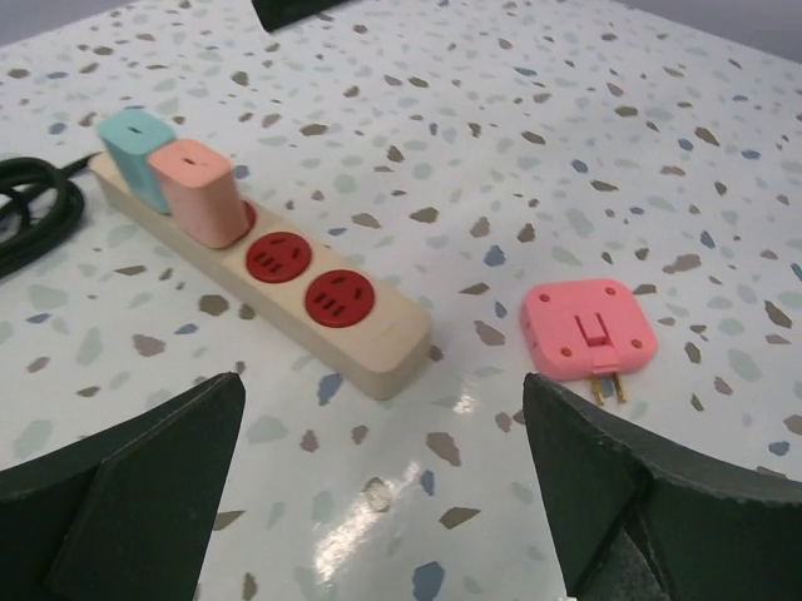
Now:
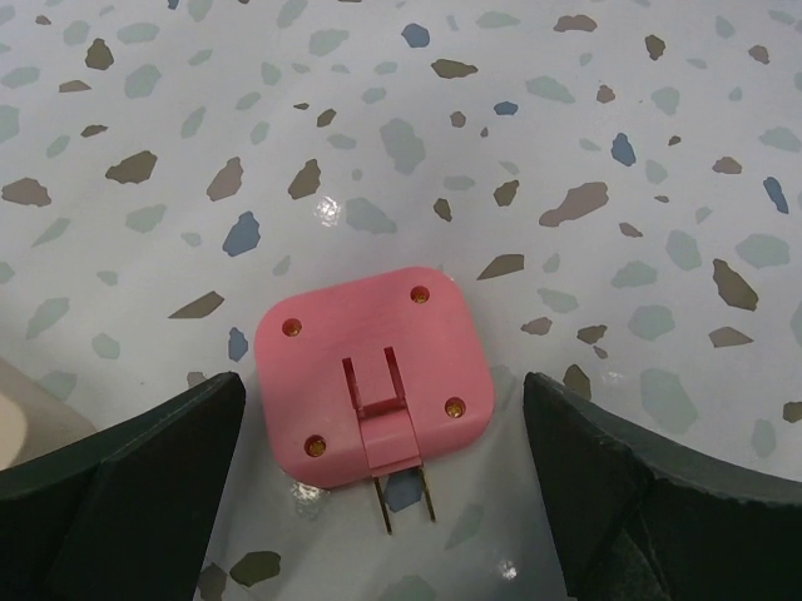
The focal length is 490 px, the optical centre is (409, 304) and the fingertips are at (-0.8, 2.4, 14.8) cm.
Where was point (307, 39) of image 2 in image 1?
[516, 160]
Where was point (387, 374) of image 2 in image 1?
[599, 325]
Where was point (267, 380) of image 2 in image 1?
[535, 320]
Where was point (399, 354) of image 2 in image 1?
[603, 316]
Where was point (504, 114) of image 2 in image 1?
[636, 213]
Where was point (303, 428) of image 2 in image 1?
[559, 344]
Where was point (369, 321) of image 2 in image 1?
[585, 299]
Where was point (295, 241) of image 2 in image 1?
[525, 263]
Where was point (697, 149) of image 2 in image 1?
[750, 244]
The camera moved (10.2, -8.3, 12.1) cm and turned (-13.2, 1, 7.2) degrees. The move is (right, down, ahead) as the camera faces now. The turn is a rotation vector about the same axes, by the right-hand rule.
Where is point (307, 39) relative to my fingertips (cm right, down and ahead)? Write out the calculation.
Same point in image 1: (516, 160)
Lens distortion: small
Corrected for the turn = (516, 160) rotated by (13.2, -1, -7.2) degrees = (490, 13)
Shift in x = 490 - 307 = 183 px
Pixels from centre = 490 - 409 = 81 px
Depth = (focal length * move right - pixels from centre * move ahead) / shift = (490 * 10.2 - 81 * 12.1) / 183 = (4998 - 980.1) / 183 = 4017.9 / 183 = 22.0 cm
Right of the camera = (x - centre x) * depth / focal length = (307 - 409) * 22.0 / 490 = -4.6 cm
Down from the camera = (y - centre y) * depth / focal length = (39 - 304) * 22.0 / 490 = -11.9 cm
From the fingertips = (right, down, depth) - fingertips = (-4.6, -11.9, 22.0) - (-0.8, 2.4, 14.8) = (-3.8, -14.3, 7.2) cm
Between the fingers? no
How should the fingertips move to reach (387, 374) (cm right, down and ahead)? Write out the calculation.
Same point in image 1: (599, 325)
Lens distortion: small
Corrected for the turn = (599, 325) rotated by (13.2, -1, -7.2) degrees = (587, 187)
Shift in x = 587 - 387 = 200 px
Pixels from centre = 587 - 409 = 178 px
Depth = (focal length * move right - pixels from centre * move ahead) / shift = (490 * 10.2 - 178 * 12.1) / 200 = (4998 - 2153.8) / 200 = 2844.2 / 200 = 14.2 cm
Right of the camera = (x - centre x) * depth / focal length = (387 - 409) * 14.2 / 490 = -0.6 cm
Down from the camera = (y - centre y) * depth / focal length = (374 - 304) * 14.2 / 490 = 2.0 cm
From the fingertips = (right, down, depth) - fingertips = (-0.6, 2.0, 14.2) - (-0.8, 2.4, 14.8) = (0.2, -0.4, -0.6) cm
Between the fingers? yes
